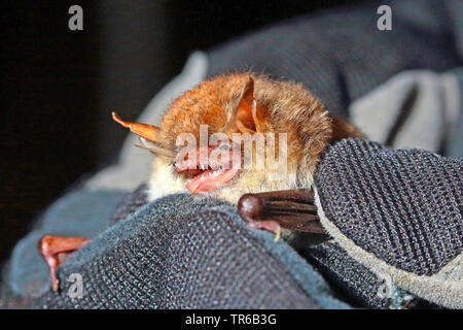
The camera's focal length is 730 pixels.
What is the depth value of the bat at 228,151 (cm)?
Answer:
That's 10.2 cm.
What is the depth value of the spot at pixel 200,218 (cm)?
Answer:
That's 9.5 cm.
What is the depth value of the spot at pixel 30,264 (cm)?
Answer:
That's 14.2 cm.
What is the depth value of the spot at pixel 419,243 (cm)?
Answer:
That's 9.4 cm.
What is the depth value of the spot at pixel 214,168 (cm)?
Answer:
That's 10.4 cm.
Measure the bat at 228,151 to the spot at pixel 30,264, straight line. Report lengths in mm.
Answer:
Close to 60 mm.
